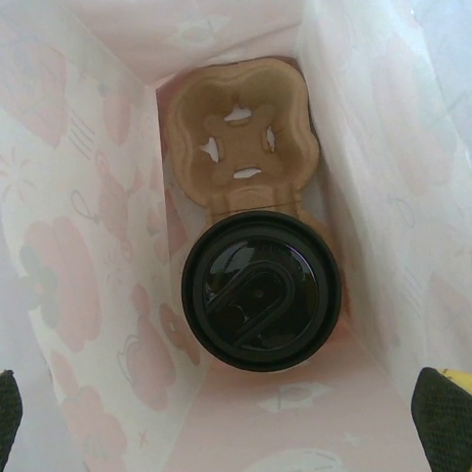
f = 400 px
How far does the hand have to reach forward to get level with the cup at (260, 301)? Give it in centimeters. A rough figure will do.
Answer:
Approximately 11cm.
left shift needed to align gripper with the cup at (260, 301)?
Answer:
No.
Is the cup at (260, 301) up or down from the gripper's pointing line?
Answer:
Down.
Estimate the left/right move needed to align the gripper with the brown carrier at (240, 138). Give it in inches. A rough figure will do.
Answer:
Right by 1in.
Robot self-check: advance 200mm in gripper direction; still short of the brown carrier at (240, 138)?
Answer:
Yes.
